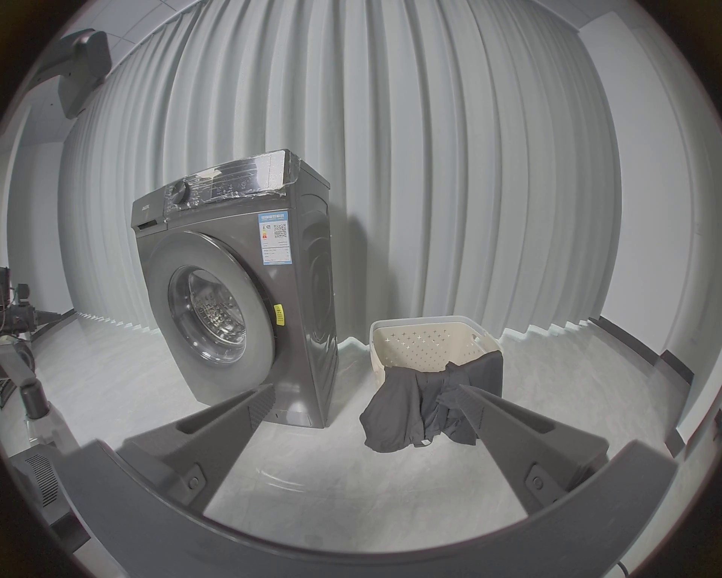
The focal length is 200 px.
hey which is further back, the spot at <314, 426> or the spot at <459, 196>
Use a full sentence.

Of the two, the spot at <314, 426> and the spot at <459, 196>, the farther is the spot at <459, 196>.

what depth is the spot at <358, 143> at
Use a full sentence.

Seen from the camera, the spot at <358, 143> lies at a depth of 764mm.

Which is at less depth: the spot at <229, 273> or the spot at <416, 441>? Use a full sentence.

Checking the spot at <229, 273> against the spot at <416, 441>, the one with less depth is the spot at <229, 273>.

